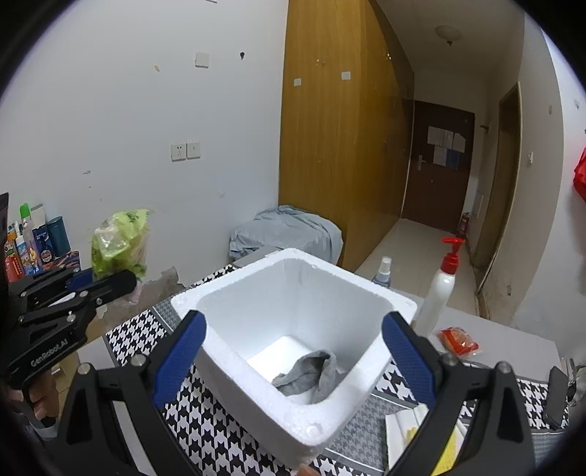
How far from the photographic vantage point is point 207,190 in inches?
46.38

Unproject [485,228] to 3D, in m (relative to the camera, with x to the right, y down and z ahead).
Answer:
(2.246, -0.241, 1.908)

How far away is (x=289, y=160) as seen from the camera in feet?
5.082

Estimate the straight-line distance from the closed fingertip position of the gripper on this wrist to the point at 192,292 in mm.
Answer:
125

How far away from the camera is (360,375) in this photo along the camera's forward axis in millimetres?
130

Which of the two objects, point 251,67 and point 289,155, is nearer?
point 251,67

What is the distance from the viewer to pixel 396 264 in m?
2.129

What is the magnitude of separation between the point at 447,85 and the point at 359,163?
2985mm

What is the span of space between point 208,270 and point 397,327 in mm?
1400

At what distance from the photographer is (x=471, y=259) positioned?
85.04 inches

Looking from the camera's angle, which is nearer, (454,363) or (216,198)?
(454,363)

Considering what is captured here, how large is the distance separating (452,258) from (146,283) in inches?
50.12

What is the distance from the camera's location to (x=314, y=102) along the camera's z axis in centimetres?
125.8

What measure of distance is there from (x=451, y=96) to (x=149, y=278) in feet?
14.157

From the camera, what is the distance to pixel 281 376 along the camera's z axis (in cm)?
26.3

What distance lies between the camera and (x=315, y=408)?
4.26 inches

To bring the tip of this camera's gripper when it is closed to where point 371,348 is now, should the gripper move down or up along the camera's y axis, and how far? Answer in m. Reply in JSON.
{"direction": "down", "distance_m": 0.039}

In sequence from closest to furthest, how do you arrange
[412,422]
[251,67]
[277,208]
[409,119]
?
[412,422] → [251,67] → [277,208] → [409,119]

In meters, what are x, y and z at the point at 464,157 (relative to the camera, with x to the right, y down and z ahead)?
(2.668, -1.433, 2.520)

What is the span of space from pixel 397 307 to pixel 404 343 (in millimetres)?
127

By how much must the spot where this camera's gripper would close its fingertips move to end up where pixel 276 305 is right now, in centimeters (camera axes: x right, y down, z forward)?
(-2.4, 3.9, 16.2)

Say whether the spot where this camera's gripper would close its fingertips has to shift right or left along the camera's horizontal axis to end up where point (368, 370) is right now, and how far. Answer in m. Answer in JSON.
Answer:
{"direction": "right", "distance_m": 0.051}

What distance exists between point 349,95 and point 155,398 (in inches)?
59.28

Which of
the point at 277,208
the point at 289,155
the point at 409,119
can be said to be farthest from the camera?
the point at 409,119

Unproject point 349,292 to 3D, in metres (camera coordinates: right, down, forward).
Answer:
(0.061, 0.048, 0.239)

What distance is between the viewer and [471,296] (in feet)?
5.230
